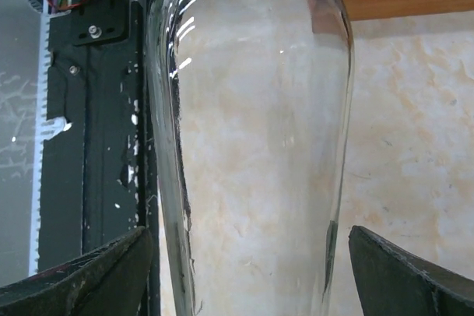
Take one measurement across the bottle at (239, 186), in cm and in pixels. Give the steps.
True size: about 18.2 cm
Opposite edges: (159, 186), (340, 186)
Apparent size = 340 - 159 = 181 px
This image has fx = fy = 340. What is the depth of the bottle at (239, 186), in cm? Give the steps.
Depth = focal length * true size / apparent size = 340 * 18.2 / 181 = 34.2 cm
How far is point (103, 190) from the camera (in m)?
0.358
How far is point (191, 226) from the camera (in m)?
0.334
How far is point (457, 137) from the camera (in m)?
0.299
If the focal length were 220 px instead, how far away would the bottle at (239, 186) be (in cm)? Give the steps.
Depth = focal length * true size / apparent size = 220 * 18.2 / 181 = 22.1 cm
